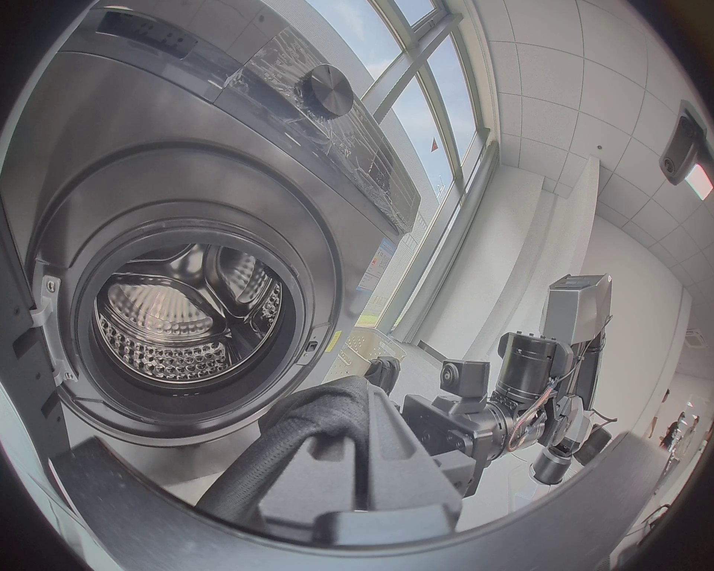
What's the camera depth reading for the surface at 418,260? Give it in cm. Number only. 189
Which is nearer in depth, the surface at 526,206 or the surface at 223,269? surface at 223,269
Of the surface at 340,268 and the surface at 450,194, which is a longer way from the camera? surface at 450,194
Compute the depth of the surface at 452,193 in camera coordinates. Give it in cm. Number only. 177
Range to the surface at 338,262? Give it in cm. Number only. 31
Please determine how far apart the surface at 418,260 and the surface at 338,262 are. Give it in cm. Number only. 172
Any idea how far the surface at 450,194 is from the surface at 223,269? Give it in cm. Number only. 208
